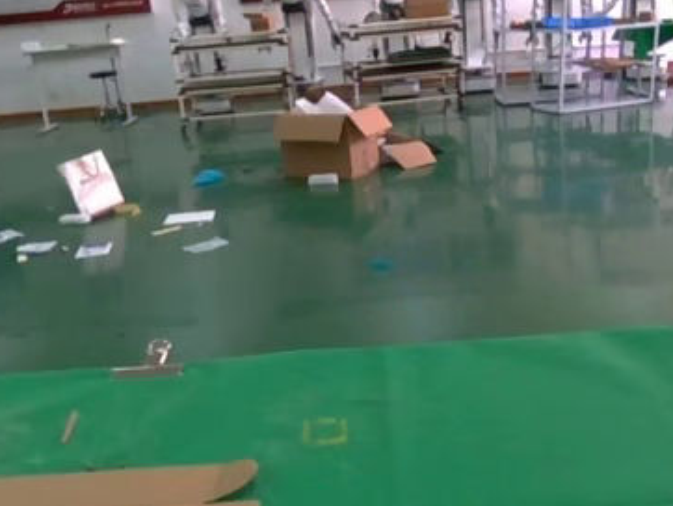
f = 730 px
From the lens, the surface at 158,90 is about 6.96 meters away.
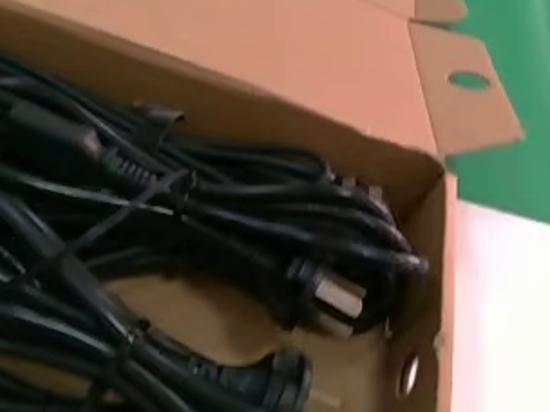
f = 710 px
From the lens, the surface at 248,80 is about 0.32 meters away.
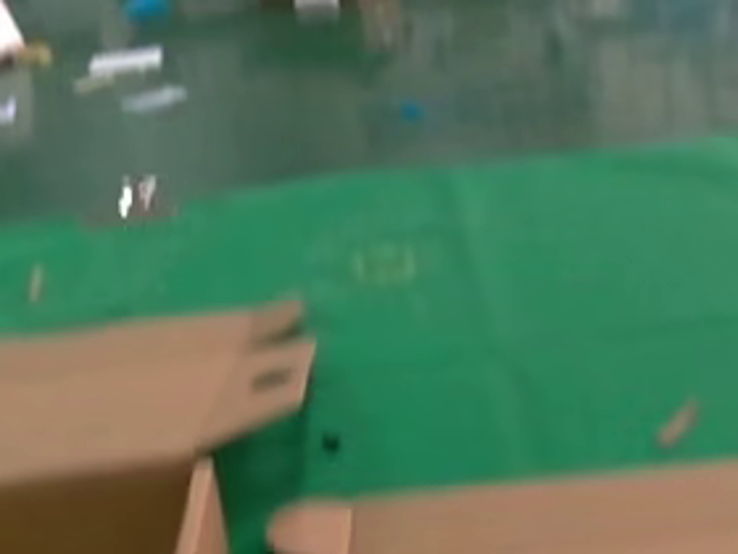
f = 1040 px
From the lens, the surface at 127,270 is about 0.73 meters away.
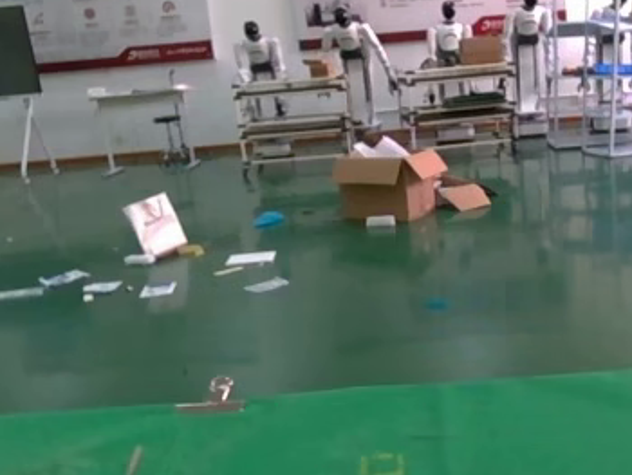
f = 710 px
From the lens, the surface at 387,465 is about 0.62 meters away.
